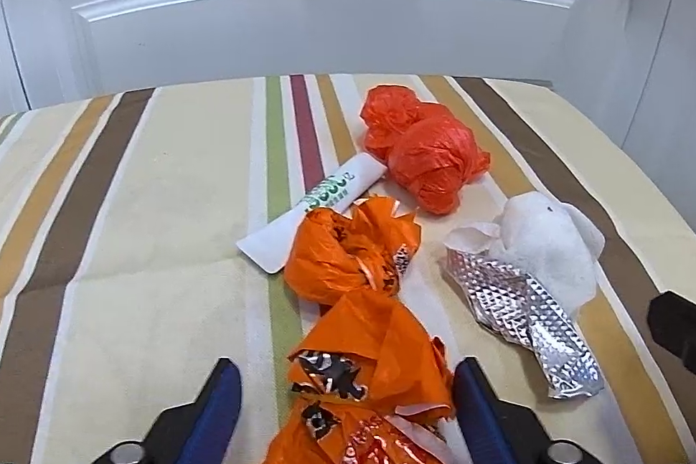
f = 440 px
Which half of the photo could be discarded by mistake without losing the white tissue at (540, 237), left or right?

Left.

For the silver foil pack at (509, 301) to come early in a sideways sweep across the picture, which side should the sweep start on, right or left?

Right.

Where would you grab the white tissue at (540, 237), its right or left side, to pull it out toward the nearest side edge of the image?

Right.

